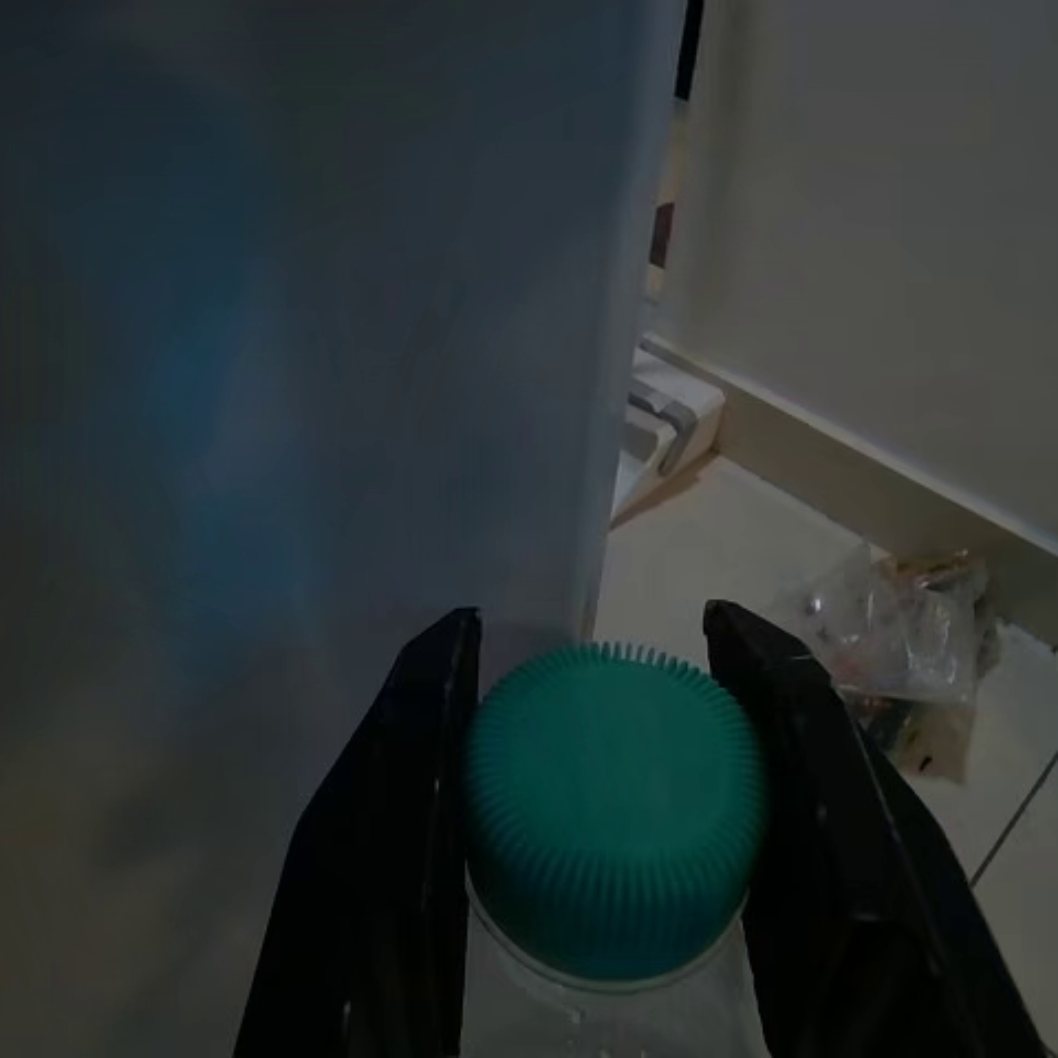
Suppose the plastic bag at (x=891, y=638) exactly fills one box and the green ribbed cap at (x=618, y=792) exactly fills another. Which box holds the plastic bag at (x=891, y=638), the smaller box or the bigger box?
the bigger box
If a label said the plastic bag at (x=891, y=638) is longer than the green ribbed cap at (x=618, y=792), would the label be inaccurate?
no
